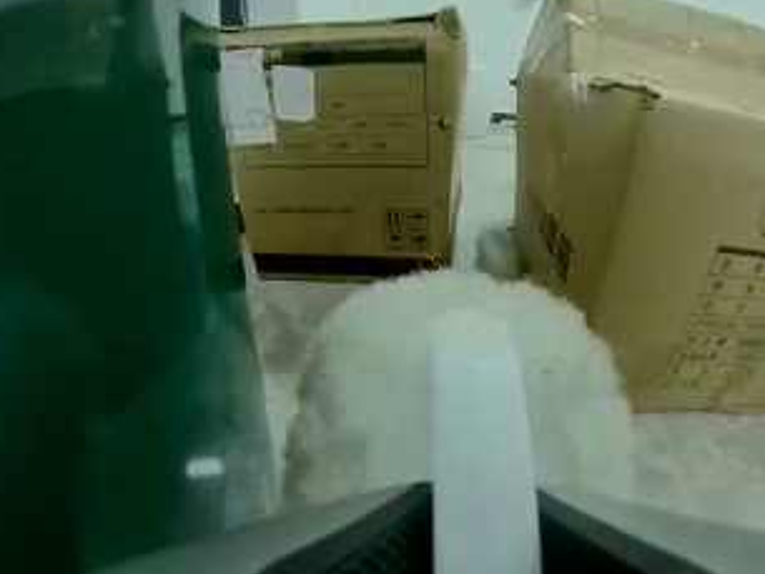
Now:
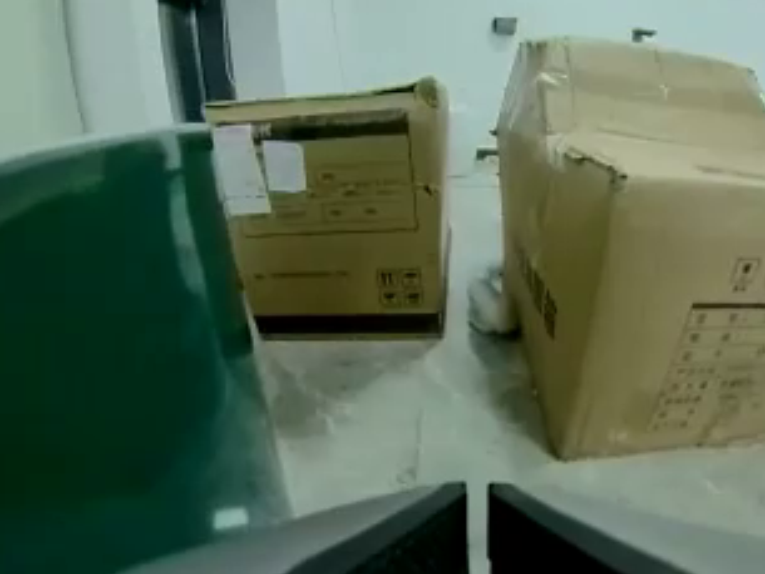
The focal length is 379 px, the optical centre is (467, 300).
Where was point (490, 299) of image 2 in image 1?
[498, 250]
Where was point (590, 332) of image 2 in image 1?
[608, 268]
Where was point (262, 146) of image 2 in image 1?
[271, 71]
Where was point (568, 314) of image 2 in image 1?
[582, 254]
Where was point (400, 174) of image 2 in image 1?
[413, 106]
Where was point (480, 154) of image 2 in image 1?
[496, 117]
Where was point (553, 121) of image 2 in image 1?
[578, 59]
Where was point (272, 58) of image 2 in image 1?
[288, 6]
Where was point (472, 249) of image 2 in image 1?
[482, 207]
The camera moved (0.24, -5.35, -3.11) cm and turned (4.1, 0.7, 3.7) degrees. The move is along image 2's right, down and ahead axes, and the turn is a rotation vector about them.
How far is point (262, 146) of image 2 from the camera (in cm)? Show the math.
Match in image 1: (271, 71)
Lens distortion: too large to triangulate
Depth ≈ 61.4 cm
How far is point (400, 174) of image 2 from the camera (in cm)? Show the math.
Match in image 1: (413, 106)
Lens distortion: too large to triangulate
Depth ≈ 65.5 cm
